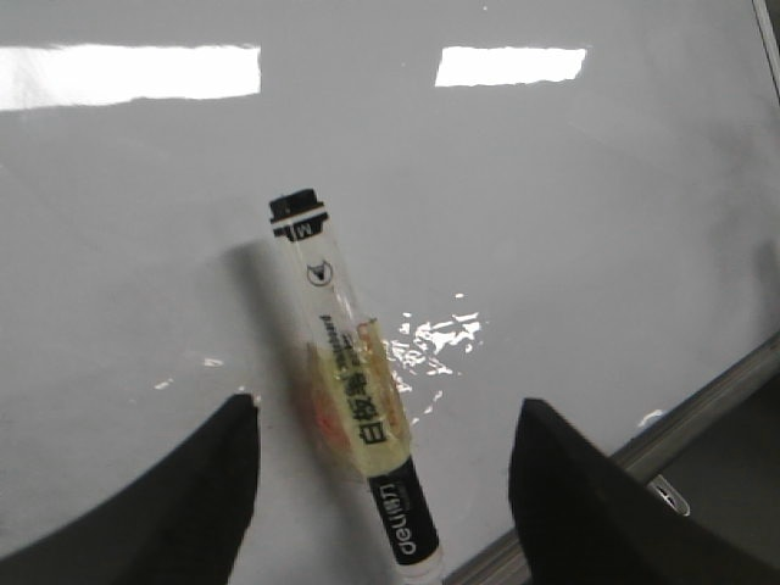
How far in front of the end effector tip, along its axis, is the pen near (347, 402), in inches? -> Around 1.5 in forward.
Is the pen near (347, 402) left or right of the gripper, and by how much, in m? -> 0.010 m to the left to line up with the pen near (347, 402).
